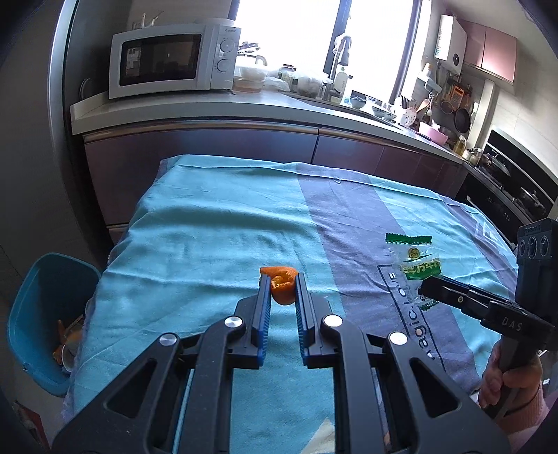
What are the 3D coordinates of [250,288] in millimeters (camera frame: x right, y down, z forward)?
(-29, 58, 192)

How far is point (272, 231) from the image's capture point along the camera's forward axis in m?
0.261

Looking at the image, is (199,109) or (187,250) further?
(199,109)

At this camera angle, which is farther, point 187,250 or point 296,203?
point 296,203

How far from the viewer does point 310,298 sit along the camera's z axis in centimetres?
9.7

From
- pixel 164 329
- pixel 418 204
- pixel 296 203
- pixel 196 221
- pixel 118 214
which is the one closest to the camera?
pixel 164 329

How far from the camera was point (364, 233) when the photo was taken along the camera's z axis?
0.297 metres

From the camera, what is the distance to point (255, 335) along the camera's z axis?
0.074 meters

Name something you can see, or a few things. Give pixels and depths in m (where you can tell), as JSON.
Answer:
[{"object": "microwave", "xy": [171, 59], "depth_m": 0.466}, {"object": "blue bin", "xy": [38, 321]}]

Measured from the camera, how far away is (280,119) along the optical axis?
573mm

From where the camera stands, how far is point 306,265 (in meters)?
0.230

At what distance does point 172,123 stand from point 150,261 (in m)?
0.433

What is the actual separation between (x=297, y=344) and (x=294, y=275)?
0.076 metres

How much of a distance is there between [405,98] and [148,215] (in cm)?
181.8

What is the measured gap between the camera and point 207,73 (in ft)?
1.760

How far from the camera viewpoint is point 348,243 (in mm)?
273

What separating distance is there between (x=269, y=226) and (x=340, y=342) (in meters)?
0.205

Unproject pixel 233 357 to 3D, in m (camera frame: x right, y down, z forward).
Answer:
(-0.017, 0.048, 0.066)
